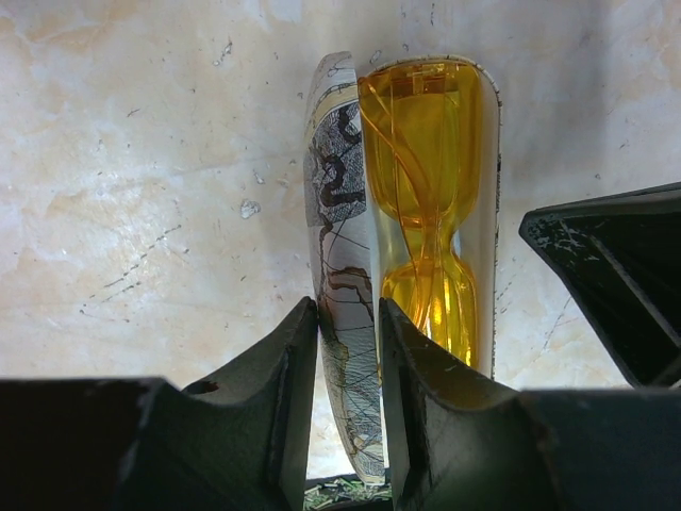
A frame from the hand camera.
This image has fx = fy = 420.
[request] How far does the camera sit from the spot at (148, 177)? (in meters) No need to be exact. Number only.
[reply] 0.18
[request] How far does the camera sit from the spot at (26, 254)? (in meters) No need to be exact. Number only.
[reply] 0.19
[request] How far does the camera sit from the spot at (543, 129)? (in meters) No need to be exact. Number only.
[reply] 0.19
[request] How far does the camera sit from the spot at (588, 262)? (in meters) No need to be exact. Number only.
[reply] 0.15
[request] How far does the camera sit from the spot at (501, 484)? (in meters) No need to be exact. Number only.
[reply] 0.04
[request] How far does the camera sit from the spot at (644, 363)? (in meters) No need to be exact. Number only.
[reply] 0.13
